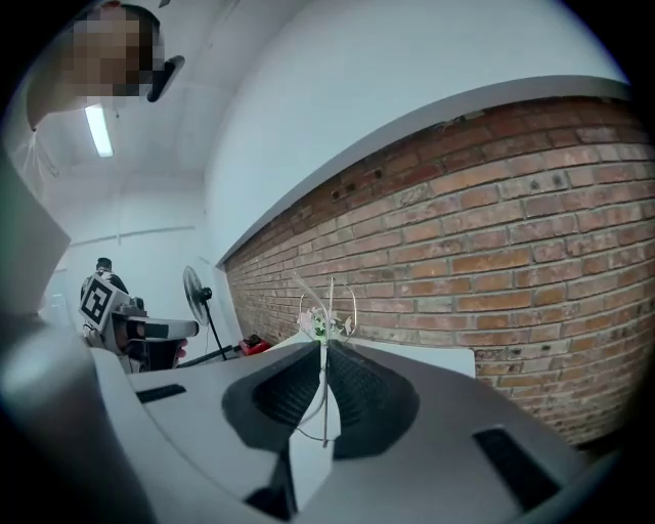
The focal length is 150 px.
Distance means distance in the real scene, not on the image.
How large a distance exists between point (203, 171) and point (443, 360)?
3503 mm

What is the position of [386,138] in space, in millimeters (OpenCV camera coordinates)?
(166, -356, 356)

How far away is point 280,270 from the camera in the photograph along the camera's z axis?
96.7 cm

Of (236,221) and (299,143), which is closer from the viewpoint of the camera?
(299,143)

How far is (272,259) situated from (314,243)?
17.05 inches

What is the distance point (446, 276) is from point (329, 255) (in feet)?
1.491

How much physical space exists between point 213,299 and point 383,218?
2478 mm

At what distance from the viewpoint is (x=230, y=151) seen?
1015 mm

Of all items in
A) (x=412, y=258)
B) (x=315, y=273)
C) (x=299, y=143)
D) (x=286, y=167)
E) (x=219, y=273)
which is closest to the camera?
(x=412, y=258)

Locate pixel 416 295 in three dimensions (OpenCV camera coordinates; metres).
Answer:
(0.283, 0.103, 0.454)

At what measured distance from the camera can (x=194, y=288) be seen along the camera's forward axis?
1453 mm

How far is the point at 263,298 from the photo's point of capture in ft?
4.038

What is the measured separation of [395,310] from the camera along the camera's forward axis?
50.7cm

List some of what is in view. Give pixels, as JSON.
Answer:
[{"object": "wire-thin glasses", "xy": [329, 306]}]

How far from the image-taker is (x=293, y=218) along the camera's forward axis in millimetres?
805

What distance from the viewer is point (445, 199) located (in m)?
0.356

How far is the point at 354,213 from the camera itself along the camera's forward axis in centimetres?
56.2

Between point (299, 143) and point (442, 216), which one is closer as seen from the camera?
point (442, 216)
